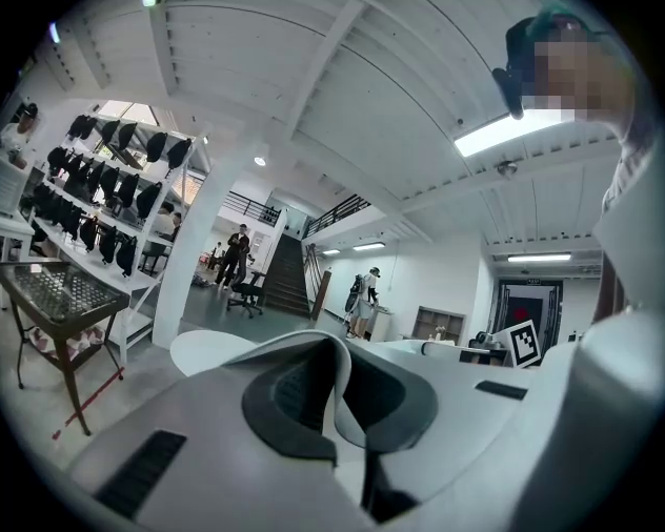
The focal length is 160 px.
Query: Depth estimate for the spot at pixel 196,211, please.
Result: Estimated at 122.4 centimetres.
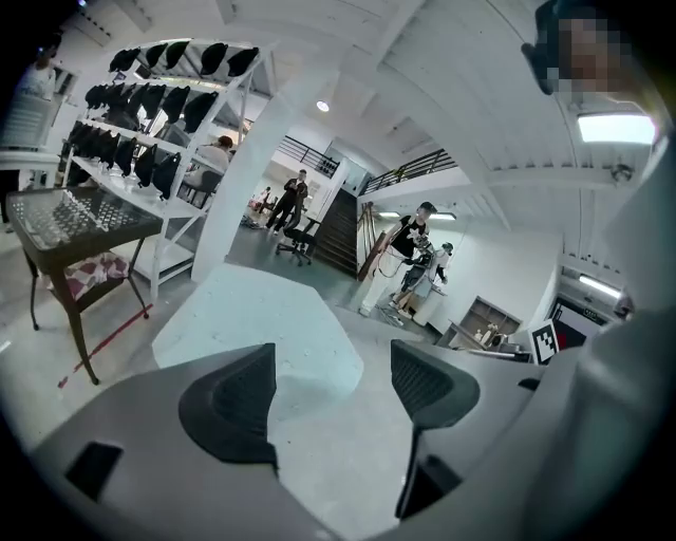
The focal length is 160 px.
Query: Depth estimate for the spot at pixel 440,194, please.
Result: Estimated at 264.0 centimetres.
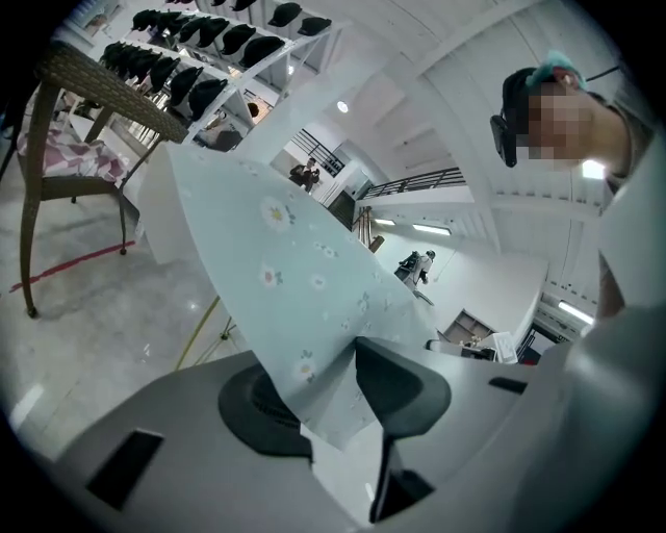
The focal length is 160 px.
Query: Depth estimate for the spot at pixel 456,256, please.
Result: Estimated at 307.2 centimetres.
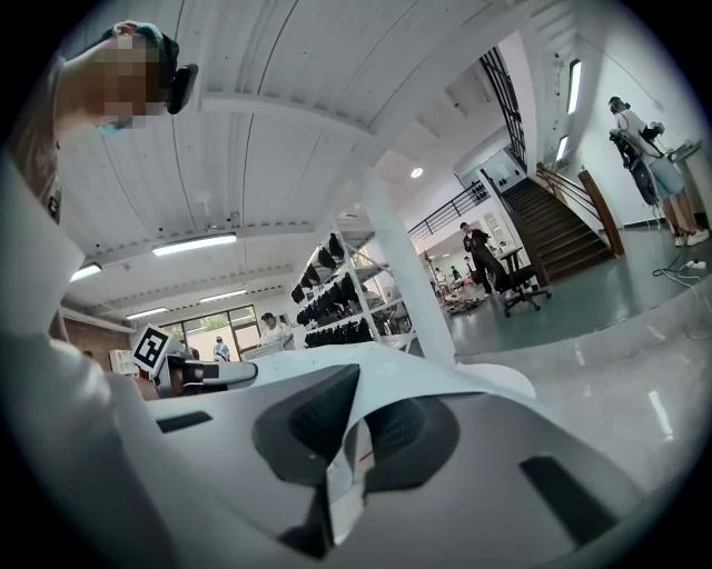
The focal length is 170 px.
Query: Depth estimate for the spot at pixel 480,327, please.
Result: Estimated at 193.6 centimetres.
